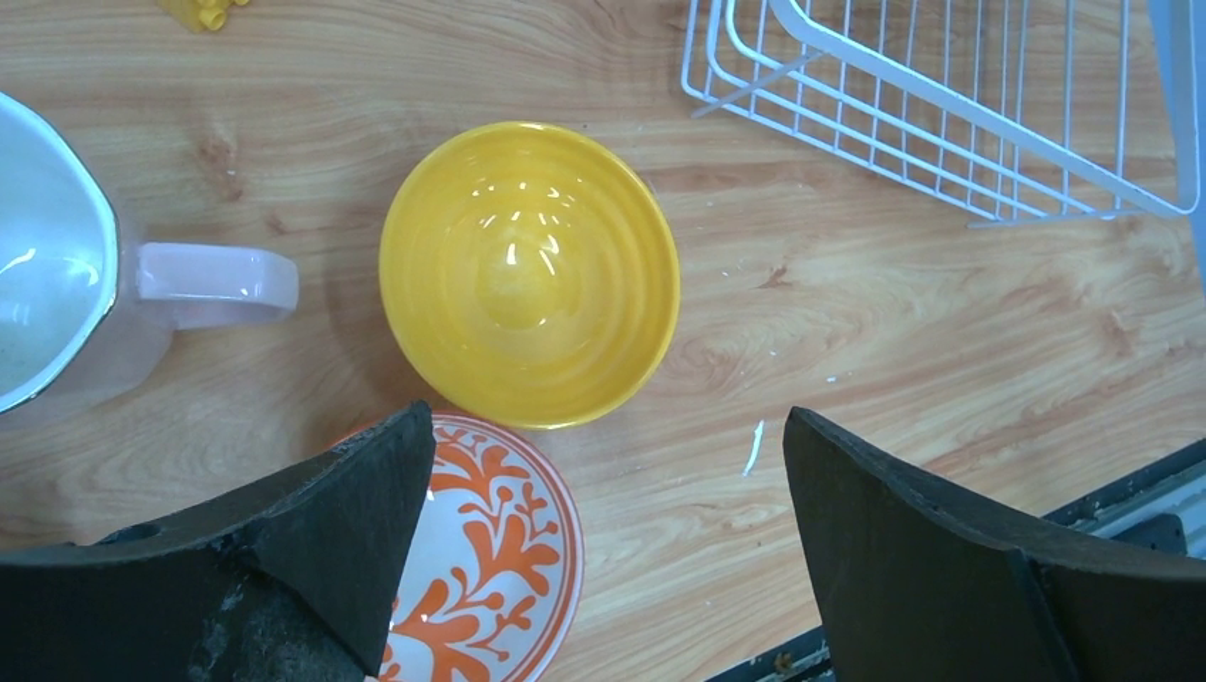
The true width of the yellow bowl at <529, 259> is 4.9 in.
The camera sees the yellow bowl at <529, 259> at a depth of 10.9 in.
